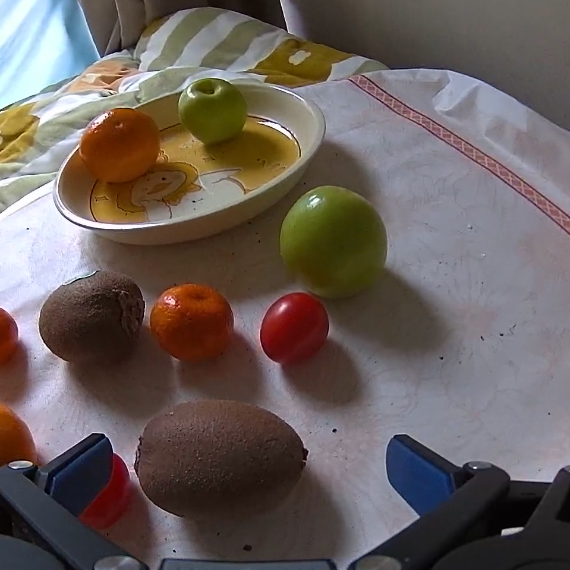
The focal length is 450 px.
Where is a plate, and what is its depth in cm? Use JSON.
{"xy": [201, 189], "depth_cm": 30.1}
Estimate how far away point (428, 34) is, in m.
0.777
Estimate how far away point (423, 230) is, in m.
0.250
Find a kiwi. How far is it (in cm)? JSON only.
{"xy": [208, 457], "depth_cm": 15.5}
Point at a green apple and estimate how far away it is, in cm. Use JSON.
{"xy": [333, 238], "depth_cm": 20.0}
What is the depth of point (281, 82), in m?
0.788
